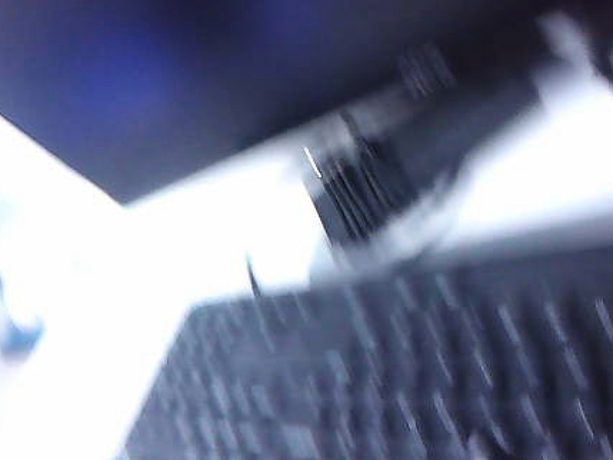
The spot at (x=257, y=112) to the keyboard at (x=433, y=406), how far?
183 mm.
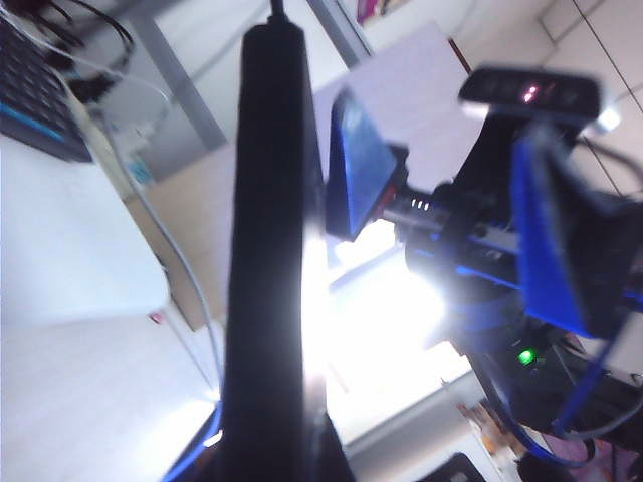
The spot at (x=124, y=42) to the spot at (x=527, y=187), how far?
697 mm.
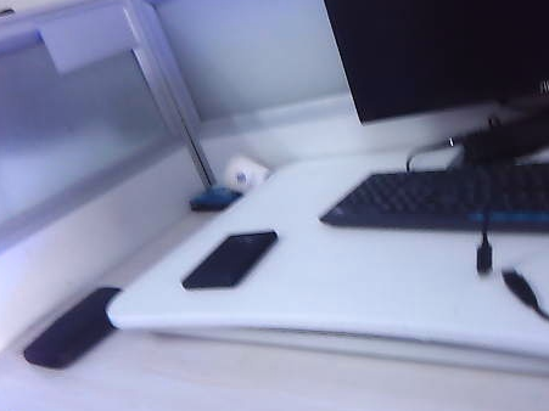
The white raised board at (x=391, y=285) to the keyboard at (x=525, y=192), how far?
180 mm.
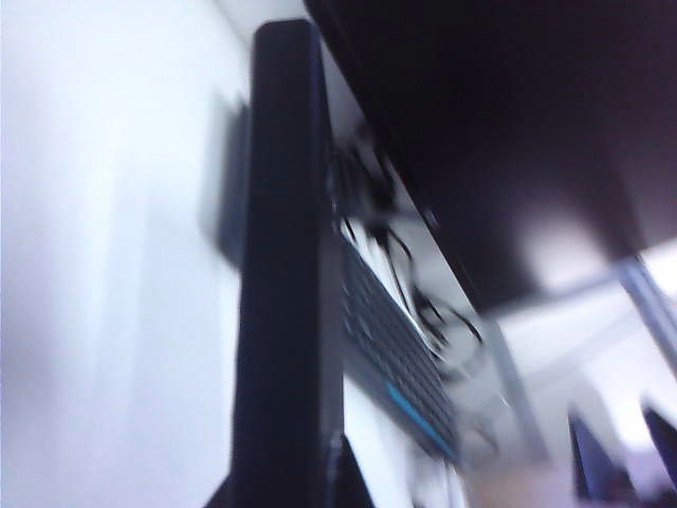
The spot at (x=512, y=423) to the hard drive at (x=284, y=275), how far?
869 mm.
